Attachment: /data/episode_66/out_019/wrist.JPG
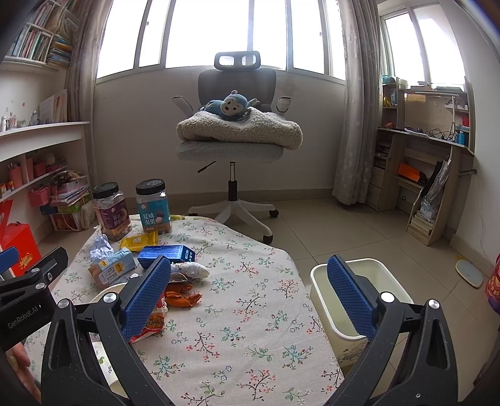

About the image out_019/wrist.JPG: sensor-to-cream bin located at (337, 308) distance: 480 mm
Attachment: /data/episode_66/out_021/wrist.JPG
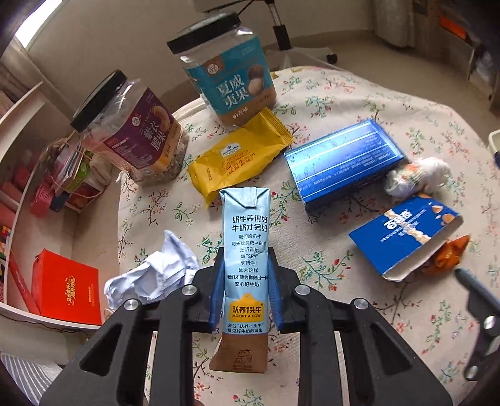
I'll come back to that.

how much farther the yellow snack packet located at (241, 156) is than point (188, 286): 135 mm
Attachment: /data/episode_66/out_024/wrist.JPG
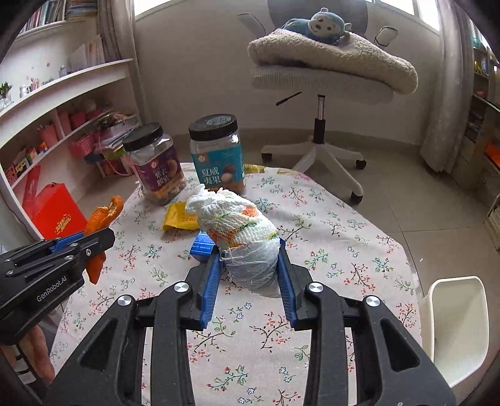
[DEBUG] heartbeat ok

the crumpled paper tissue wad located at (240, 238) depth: 104 mm
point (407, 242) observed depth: 554 mm
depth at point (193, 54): 868 mm
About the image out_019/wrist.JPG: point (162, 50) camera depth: 974 mm
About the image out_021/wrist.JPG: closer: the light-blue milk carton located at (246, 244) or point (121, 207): the light-blue milk carton located at (246, 244)
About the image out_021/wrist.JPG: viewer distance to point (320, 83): 251 mm
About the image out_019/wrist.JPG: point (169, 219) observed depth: 549 mm
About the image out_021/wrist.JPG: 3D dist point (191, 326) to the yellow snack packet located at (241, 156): 184 mm
